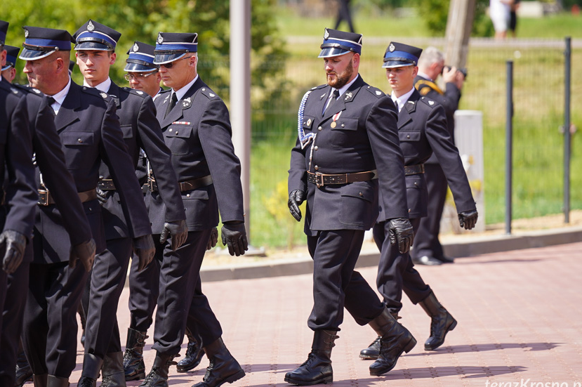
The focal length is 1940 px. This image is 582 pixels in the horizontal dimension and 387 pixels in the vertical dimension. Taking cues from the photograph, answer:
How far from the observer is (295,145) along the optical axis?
12.6m

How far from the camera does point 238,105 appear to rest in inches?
786

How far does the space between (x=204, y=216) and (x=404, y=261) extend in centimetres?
224

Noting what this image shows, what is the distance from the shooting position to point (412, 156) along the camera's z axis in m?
14.0

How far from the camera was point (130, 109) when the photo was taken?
11.0 metres

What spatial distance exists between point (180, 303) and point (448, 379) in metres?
1.92

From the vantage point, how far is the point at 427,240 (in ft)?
66.7

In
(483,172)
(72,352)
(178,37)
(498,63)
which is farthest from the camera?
(498,63)

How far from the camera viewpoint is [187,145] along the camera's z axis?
11171 mm

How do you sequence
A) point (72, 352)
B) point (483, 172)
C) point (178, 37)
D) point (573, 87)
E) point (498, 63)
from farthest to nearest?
1. point (573, 87)
2. point (498, 63)
3. point (483, 172)
4. point (178, 37)
5. point (72, 352)

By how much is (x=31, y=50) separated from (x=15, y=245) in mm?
2070

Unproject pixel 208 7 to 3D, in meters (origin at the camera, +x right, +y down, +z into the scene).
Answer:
(-1.56, -3.53, 36.81)

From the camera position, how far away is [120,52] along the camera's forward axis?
35.3 metres

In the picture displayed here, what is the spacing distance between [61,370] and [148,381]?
1284mm

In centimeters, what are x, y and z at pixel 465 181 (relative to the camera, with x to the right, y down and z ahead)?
(119, -8, 1321)

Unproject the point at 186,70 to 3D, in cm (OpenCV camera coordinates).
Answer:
(-62, -72, 1146)

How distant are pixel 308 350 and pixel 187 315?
8.62 feet

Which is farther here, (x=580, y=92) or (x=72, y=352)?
(x=580, y=92)

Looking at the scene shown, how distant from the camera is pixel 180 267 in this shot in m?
10.9

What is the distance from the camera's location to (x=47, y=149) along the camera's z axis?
8.76m

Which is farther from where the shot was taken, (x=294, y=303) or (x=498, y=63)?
(x=498, y=63)

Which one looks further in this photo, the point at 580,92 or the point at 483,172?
the point at 580,92

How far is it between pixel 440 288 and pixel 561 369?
5.96 meters
